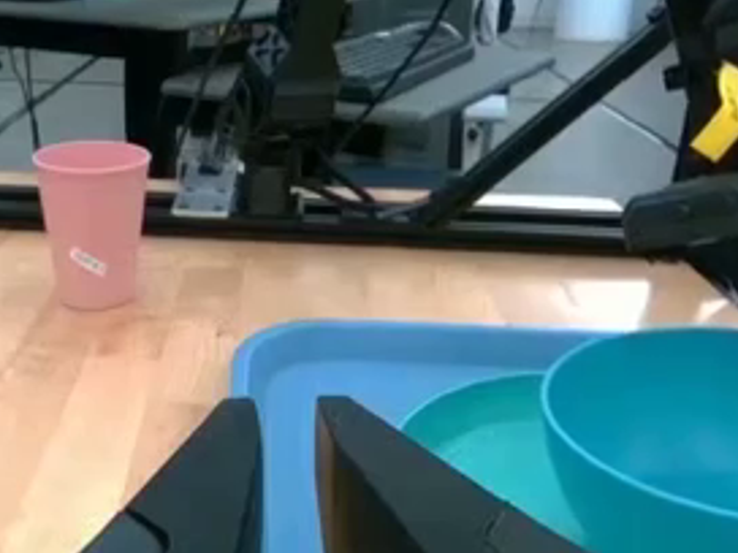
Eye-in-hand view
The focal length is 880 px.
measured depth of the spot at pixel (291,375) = 56.7 cm
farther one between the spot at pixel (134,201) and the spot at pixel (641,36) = the spot at pixel (641,36)
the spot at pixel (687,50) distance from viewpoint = 39.8 cm
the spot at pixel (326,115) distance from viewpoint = 75.1 cm
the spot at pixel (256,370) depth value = 54.5 cm
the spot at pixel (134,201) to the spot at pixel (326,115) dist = 20.9 cm
